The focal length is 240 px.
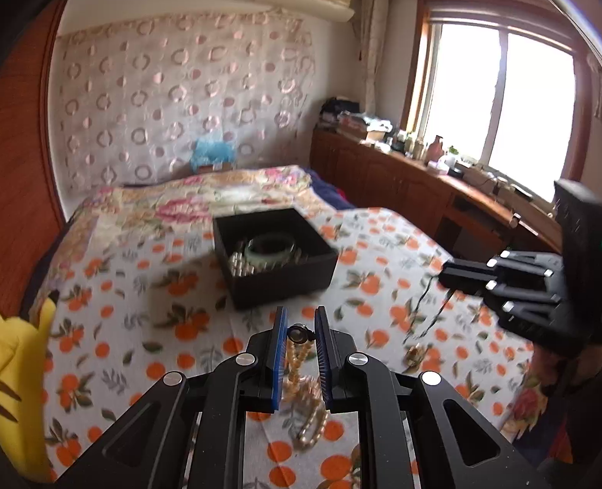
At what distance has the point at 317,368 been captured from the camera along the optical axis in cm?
21.4

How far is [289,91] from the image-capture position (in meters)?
1.832

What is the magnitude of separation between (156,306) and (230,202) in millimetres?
917

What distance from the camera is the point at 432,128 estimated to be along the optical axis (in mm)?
1673

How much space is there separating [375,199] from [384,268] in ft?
4.775

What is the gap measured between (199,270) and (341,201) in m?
1.081

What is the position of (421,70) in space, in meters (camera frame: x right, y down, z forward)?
(1.023, -1.506, 1.433)

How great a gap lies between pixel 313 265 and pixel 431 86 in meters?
2.178

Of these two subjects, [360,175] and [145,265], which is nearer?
[145,265]

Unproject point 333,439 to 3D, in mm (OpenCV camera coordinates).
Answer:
(28, 168, 153)

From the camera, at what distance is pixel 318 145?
7.143 feet

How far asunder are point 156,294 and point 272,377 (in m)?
0.259

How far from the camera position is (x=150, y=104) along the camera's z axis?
1357mm

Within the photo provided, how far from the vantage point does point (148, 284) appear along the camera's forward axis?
26.6 centimetres

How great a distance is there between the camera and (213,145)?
1.832 meters

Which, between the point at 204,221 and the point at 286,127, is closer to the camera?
the point at 204,221

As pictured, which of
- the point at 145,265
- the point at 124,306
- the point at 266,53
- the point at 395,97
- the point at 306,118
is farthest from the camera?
the point at 306,118

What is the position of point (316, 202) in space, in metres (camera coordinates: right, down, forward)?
(0.079, -0.216, 1.225)

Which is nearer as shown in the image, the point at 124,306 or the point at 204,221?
the point at 124,306

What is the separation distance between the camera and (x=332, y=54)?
1769 mm

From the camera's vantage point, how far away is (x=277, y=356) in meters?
0.075

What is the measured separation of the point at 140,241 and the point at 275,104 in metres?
1.971

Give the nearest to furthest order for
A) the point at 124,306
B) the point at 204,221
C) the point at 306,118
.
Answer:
the point at 124,306
the point at 204,221
the point at 306,118
